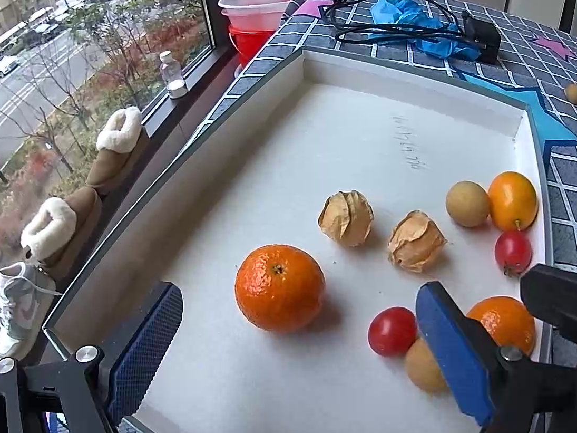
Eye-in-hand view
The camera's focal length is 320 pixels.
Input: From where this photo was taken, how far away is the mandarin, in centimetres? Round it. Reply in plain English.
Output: Estimated at 12 centimetres.
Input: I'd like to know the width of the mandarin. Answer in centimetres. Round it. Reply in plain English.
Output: The mandarin: about 4 centimetres.
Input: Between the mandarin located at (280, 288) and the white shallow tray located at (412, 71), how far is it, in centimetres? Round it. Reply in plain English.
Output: Roughly 21 centimetres.
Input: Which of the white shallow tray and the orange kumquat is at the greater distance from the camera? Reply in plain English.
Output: The white shallow tray, it's more distant.
